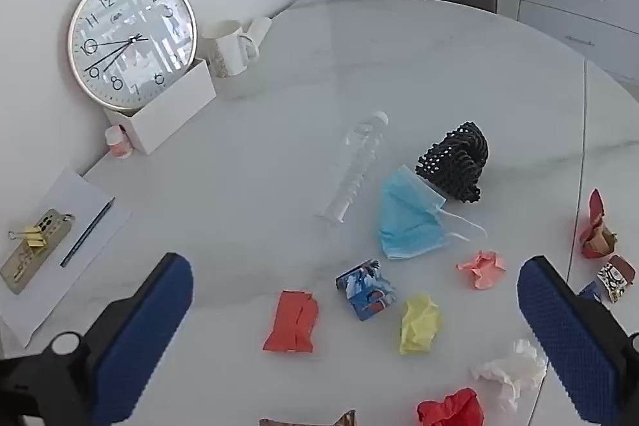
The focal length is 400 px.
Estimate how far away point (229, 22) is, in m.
0.798
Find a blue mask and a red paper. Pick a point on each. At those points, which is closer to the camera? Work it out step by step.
Blue mask: at (409, 218), depth ≈ 48.2 cm
Red paper: at (452, 422), depth ≈ 30.9 cm
Depths: 30.9 < 48.2
Closer: red paper
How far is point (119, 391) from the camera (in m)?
0.066
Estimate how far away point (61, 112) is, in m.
0.564
